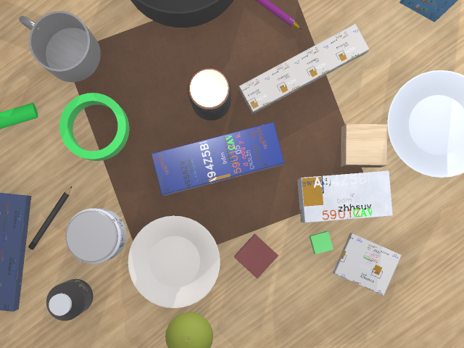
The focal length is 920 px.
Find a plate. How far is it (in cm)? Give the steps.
Location: (174, 262)
Edges: (128, 262), (220, 262)
Size in pixels = 220 - 128 = 92 px
True size ≈ 14.0 cm
Depth = focal length · true size / size in pixels = 920 · 14.0 / 92 = 140.0 cm
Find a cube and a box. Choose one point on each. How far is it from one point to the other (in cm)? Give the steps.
Cube: at (321, 242), depth ≈ 139.4 cm
Box: at (217, 159), depth ≈ 135.4 cm
Offset in the image plane ≈ 20.1 cm
Depth offset = 139.4 - 135.4 = 4.0 cm
Distance = √(offset in the image plane² + depth offset²) = √(20.1² + 4.0²) = 20.5 cm
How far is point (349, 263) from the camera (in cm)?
139.5
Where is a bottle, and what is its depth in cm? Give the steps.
Location: (69, 299)
Edges: (61, 283), (77, 315)
Size in pixels = √((77 - 61)² + (315 - 283)²) = 36 px
True size ≈ 5.2 cm
Depth = focal length · true size / size in pixels = 920 · 5.2 / 36 = 132.9 cm
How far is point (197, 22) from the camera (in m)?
1.41
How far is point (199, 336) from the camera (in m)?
1.35
